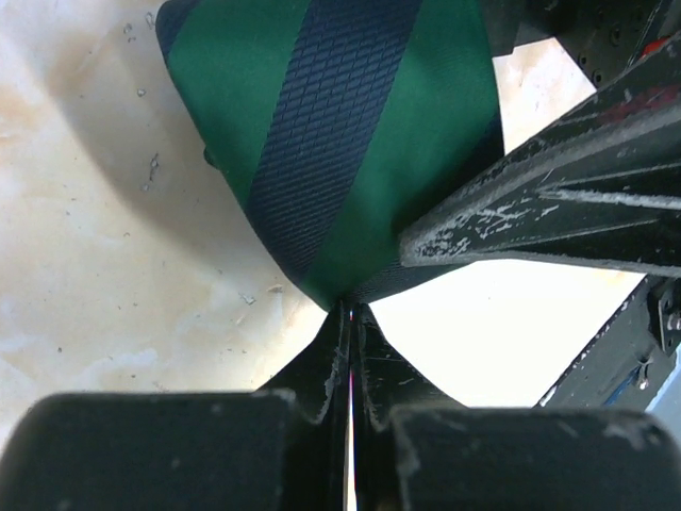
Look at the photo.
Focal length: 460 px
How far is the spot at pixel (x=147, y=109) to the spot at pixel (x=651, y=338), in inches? 15.2 in.
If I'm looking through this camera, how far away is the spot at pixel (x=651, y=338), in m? 0.351 m.
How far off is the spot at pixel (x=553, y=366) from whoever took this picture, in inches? 11.1 in.
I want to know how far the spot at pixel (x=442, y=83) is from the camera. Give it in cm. 9.8 cm.
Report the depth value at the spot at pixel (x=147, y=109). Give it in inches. 5.1 in.
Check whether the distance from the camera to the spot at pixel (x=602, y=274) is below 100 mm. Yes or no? No.
